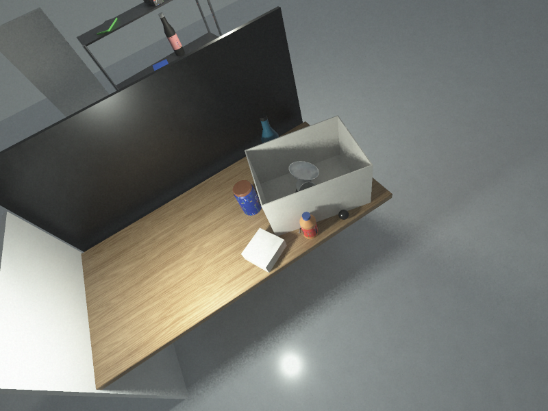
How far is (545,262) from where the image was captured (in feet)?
4.74

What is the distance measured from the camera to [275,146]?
1161mm

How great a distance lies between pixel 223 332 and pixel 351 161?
1192 mm

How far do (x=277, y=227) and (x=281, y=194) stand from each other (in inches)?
8.24

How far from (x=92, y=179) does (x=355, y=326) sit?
1.44 metres

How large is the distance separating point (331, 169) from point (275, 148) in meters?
0.28

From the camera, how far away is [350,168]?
1213mm

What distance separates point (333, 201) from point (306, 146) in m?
0.30

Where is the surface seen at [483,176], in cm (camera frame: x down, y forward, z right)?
(-18.5, 179.6, 133.2)

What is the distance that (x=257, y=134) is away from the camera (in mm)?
1461

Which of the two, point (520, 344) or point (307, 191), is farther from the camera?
point (520, 344)

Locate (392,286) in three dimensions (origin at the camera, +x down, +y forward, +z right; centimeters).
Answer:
(44.6, 155.1, 65.3)

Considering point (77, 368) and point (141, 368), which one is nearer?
point (77, 368)

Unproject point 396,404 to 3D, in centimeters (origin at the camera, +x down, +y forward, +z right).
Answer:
(89.3, 126.6, 55.2)

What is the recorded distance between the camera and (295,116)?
4.948 feet

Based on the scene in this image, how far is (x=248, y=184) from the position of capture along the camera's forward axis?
1123 millimetres

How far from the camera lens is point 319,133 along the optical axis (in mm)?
1172

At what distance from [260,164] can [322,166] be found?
0.28 metres

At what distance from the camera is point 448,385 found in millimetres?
1262

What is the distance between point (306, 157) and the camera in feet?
4.12

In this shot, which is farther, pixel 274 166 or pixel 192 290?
pixel 274 166
